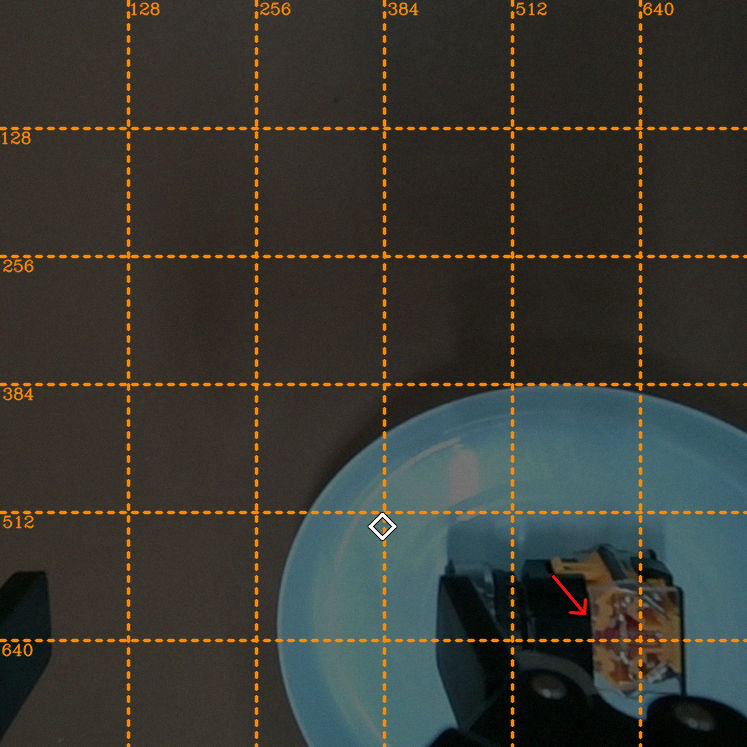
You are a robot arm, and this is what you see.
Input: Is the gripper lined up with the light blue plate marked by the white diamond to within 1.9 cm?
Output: No.
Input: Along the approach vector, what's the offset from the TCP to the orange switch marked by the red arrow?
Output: 2.9 cm.
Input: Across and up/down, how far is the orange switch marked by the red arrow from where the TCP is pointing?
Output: Right by 9.9 cm / down by 1.4 cm.
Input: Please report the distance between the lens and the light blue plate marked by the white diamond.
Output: 23.2 cm.
